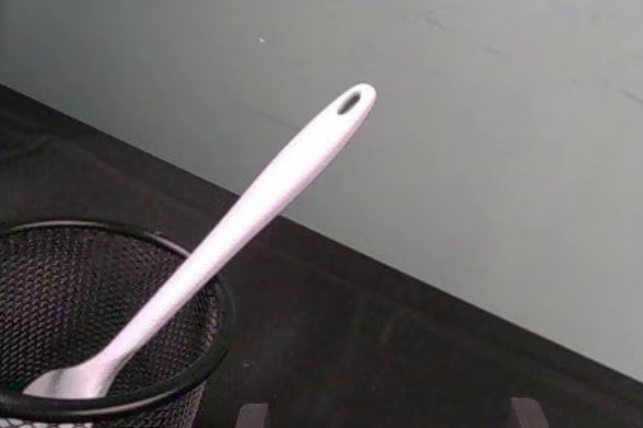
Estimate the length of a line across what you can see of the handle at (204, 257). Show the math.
Physical size ≈ 13.0 cm
Opposite edges: (99, 363), (373, 89)
Apparent size = √((373 − 99)² + (363 − 89)²) = 387 px
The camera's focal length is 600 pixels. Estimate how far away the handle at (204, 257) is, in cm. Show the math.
Distance from the camera = focal length × physical size ÷ apparent size = 600 × 13.0 ÷ 387 = 20.2 cm
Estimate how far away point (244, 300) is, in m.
0.363
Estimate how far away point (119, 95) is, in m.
0.816
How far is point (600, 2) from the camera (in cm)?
60.4
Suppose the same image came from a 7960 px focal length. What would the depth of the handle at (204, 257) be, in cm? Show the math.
Distance from the camera = focal length × physical size ÷ apparent size = 7960 × 13.0 ÷ 387 = 267.4 cm
